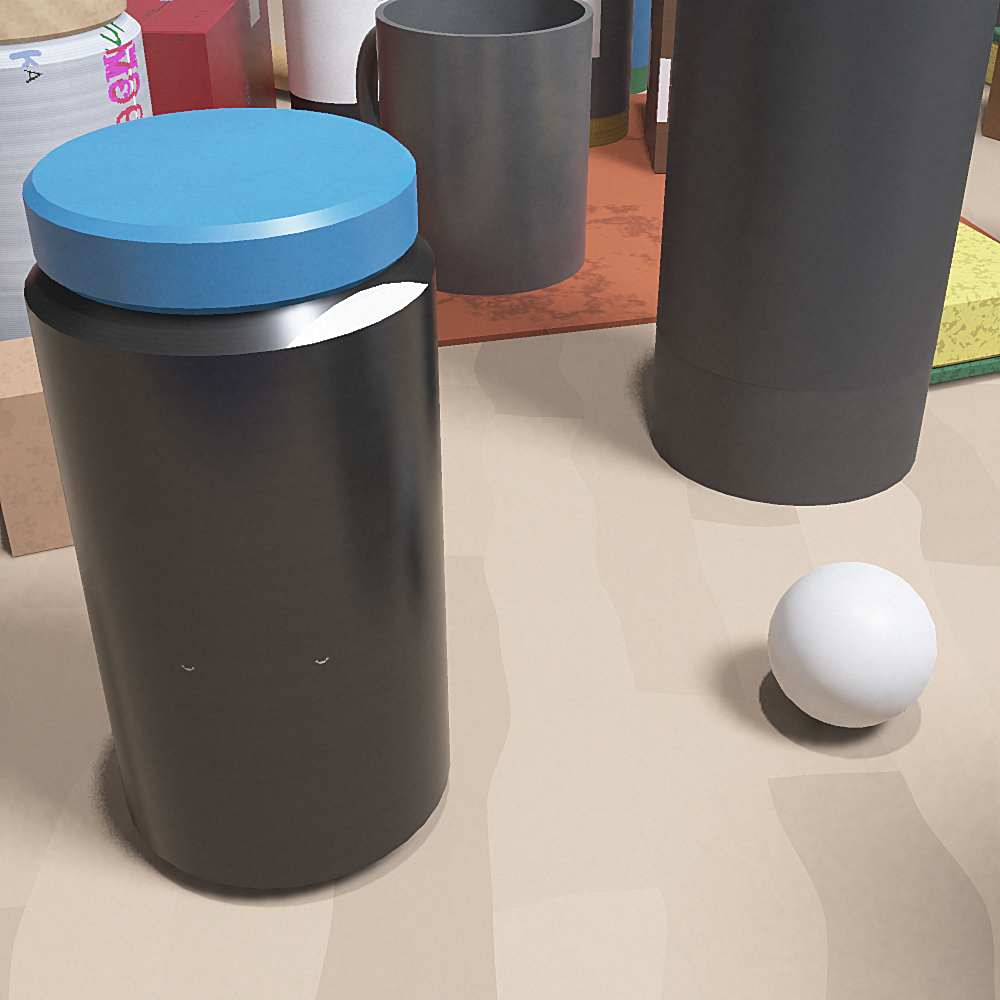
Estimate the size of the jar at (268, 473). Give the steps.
True span ≈ 15.8 cm
Edge pixels: (196, 110), (348, 873)
Apparent span = √((348 − 196)² + (873 − 110)²) = 778 px
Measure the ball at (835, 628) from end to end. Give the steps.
True span ≈ 3.8 cm
Edge pixels: (792, 585), (911, 704)
Apparent span = √((911 − 792)² + (704 − 585)²) = 168 px
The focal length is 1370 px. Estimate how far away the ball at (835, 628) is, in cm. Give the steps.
Distance from the camera = focal length × true span ÷ apparent span = 1370 × 3.8 ÷ 168 = 31.0 cm
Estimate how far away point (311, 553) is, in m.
0.245
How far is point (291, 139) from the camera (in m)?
0.251
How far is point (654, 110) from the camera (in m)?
0.677
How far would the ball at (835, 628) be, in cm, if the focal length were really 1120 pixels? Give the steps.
Distance from the camera = focal length × true span ÷ apparent span = 1120 × 3.8 ÷ 168 = 25.3 cm
